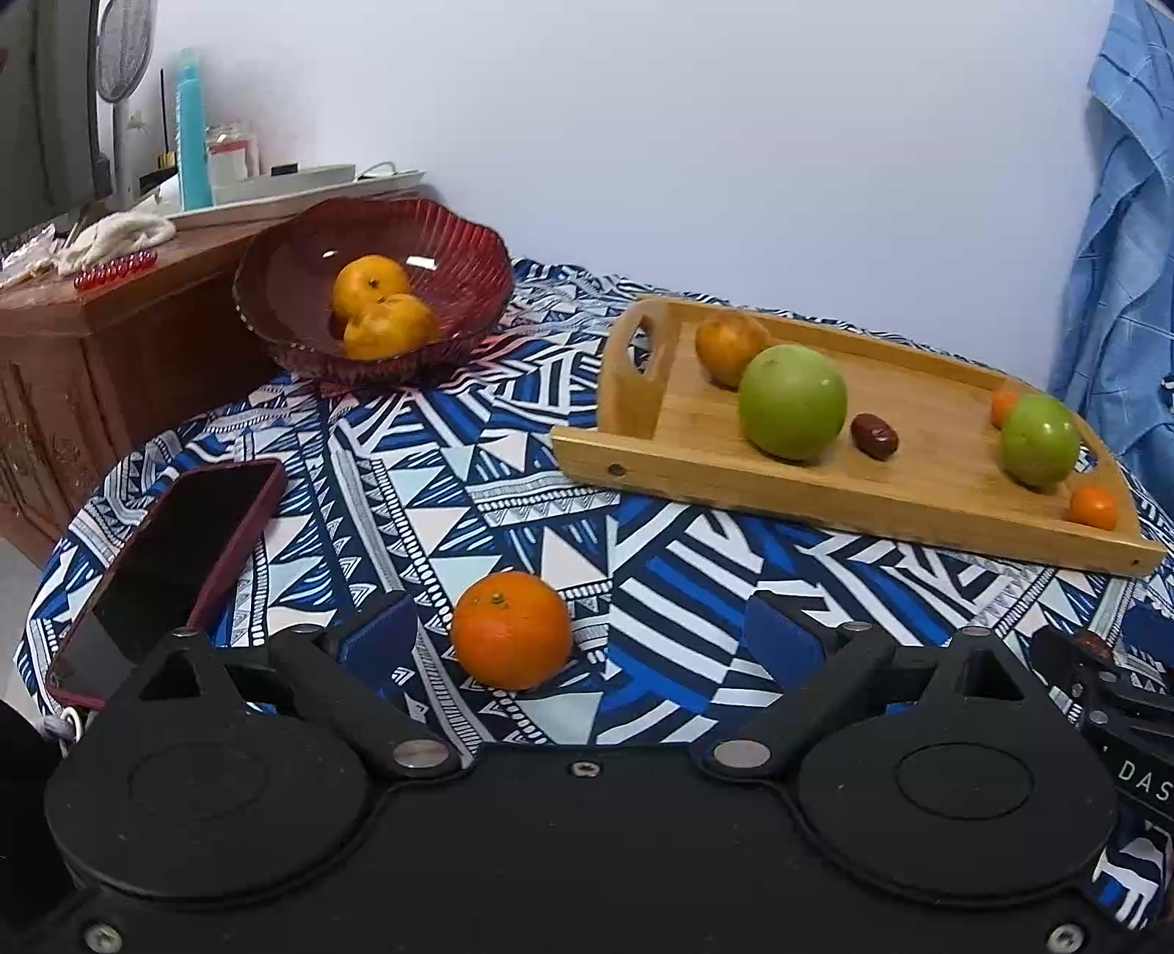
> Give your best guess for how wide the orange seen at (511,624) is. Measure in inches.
1.5 inches.
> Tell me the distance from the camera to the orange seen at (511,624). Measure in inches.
6.4 inches.
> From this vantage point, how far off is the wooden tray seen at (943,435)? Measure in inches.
12.2 inches.
